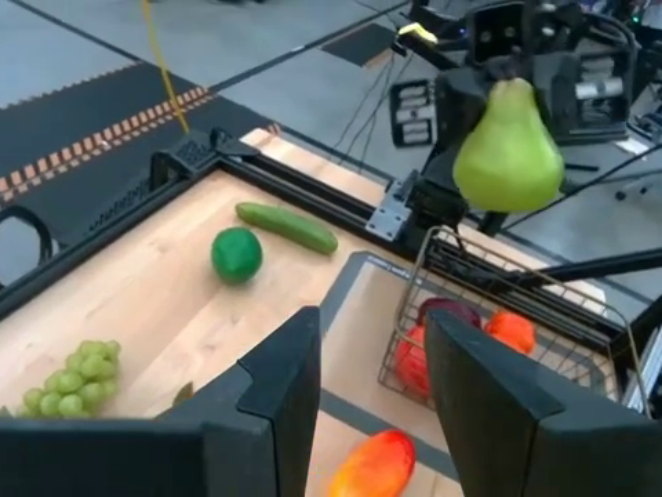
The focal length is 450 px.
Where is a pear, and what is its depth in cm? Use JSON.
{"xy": [508, 145], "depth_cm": 28.2}
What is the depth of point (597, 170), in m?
1.062
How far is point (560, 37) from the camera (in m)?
0.386
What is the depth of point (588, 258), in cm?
255.2
